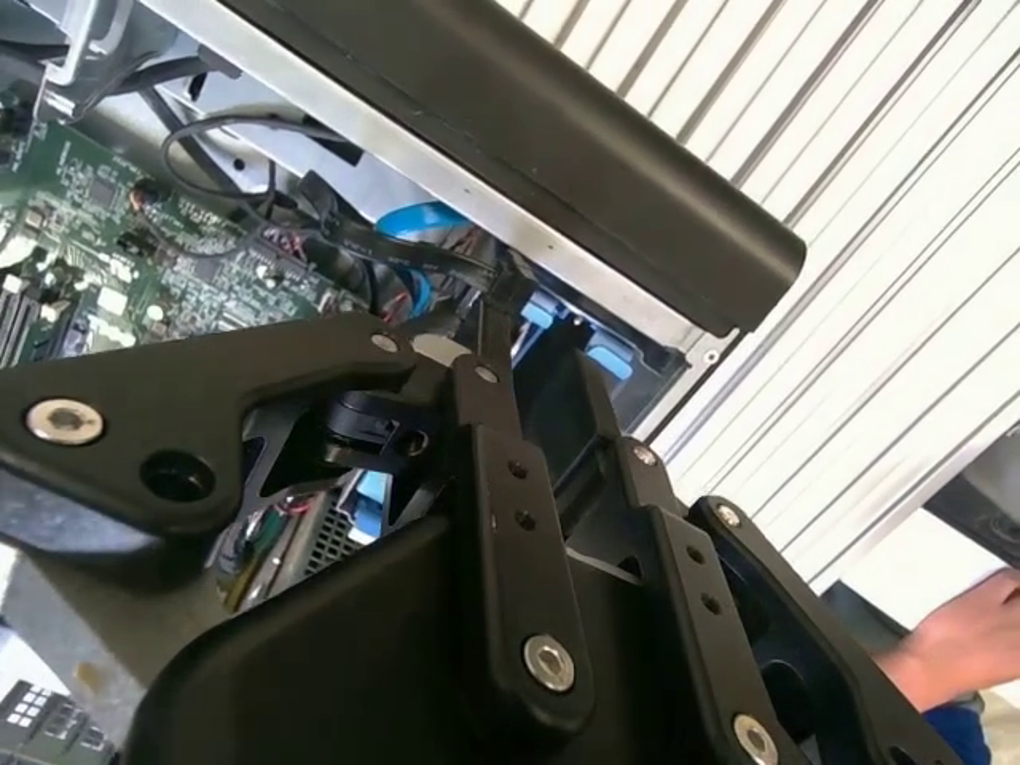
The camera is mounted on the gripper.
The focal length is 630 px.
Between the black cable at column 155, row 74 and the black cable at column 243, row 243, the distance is 12 centimetres.
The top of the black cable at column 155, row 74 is 13 centimetres above the table.
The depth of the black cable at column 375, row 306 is 33 centimetres.
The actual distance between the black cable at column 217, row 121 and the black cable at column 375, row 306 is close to 13 centimetres.
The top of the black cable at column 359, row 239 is 20 centimetres above the table.
